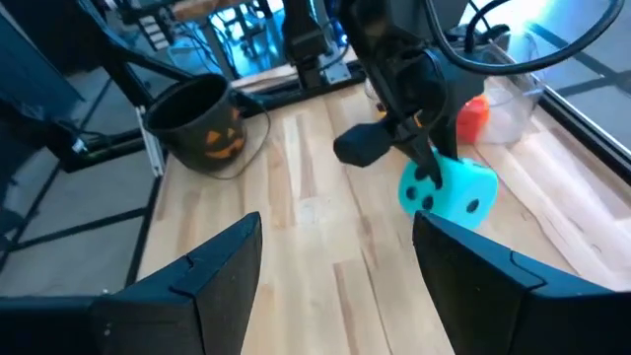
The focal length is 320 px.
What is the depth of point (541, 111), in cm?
53.6
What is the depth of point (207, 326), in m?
0.064
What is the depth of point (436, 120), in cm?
30.7
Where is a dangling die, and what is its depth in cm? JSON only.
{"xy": [446, 193], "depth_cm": 34.1}
